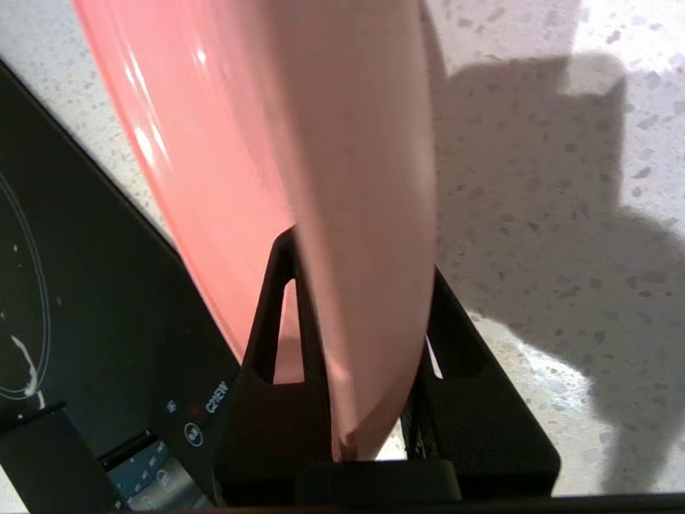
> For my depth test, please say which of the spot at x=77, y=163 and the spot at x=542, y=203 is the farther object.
spot at x=77, y=163
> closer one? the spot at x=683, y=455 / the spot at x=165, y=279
spot at x=683, y=455
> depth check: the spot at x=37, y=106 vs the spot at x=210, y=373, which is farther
spot at x=37, y=106
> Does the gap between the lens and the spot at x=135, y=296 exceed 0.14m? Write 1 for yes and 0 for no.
1
